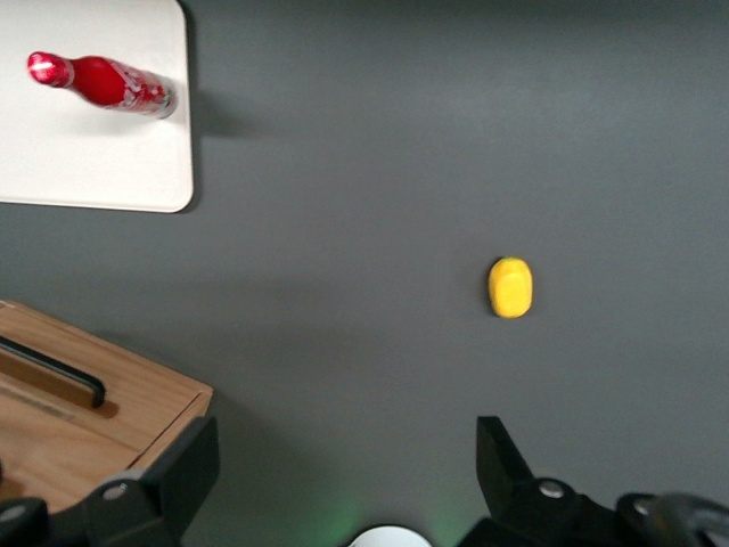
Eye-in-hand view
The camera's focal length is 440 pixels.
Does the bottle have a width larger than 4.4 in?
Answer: No.
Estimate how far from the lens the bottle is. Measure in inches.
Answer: Approx. 17.0 in.
